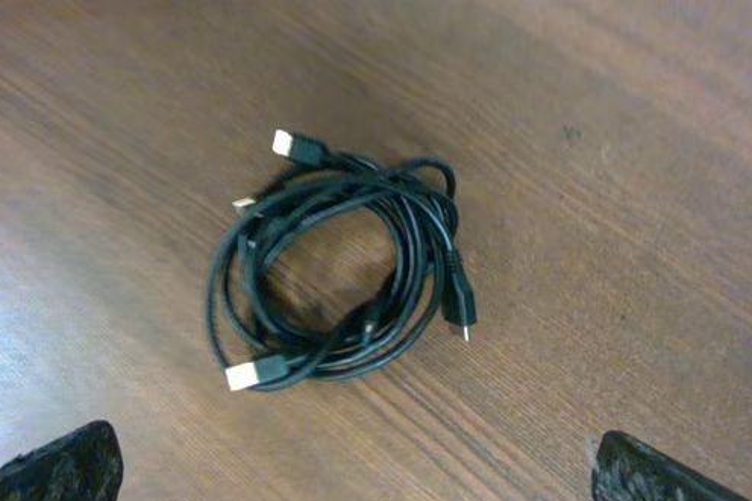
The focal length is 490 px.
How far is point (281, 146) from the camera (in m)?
0.277
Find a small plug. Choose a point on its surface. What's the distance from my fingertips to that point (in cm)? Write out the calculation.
Where the fingertips would meet: pixel (359, 453), depth ≈ 9.5 cm
Small plug: pixel (269, 369), depth ≈ 25.9 cm
Forward = object depth − fingertip depth = 25.9 − 9.5 = 16.4 cm
Right of the fingertips ≈ -4.8 cm
Down from the fingertips ≈ 1.6 cm
Total distance = √(forward² + right² + down²) = √(16.4² + (-4.8)² + 1.6²) = 17.2 cm
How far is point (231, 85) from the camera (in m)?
0.341
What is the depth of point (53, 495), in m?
0.074
